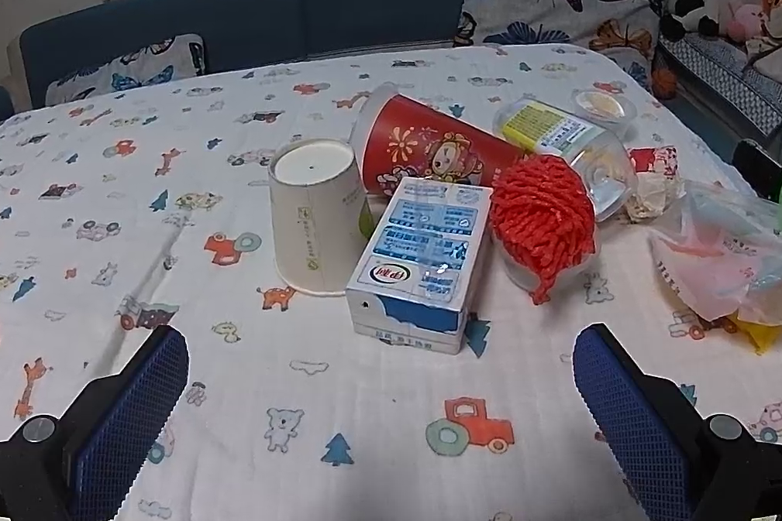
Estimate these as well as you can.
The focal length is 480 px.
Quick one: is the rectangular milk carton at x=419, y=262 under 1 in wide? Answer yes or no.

no

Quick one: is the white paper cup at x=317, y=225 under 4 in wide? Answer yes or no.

yes

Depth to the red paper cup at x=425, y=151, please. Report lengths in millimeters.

321 mm

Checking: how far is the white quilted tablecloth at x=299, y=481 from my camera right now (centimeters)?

19.9 cm

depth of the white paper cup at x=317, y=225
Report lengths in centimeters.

27.2 cm

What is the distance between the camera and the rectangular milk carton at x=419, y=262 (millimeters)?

263 mm

